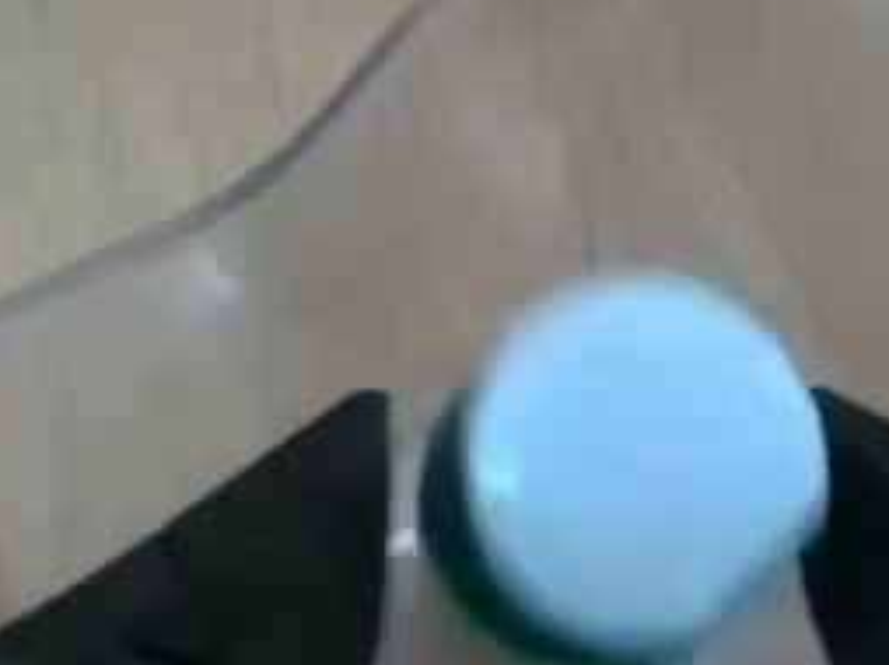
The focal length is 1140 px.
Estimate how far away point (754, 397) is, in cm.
8.6
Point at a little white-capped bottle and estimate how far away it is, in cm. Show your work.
Pixel: (628, 474)
Edges: (471, 616), (767, 329)
Size in the image = √((767 − 471)² + (616 − 329)²) = 412 px
Actual size ≈ 3.2 cm
Distance from the camera = focal length × actual size / size in the image = 1140 × 3.2 / 412 = 8.9 cm
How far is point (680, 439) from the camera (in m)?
0.08
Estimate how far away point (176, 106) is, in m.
0.20
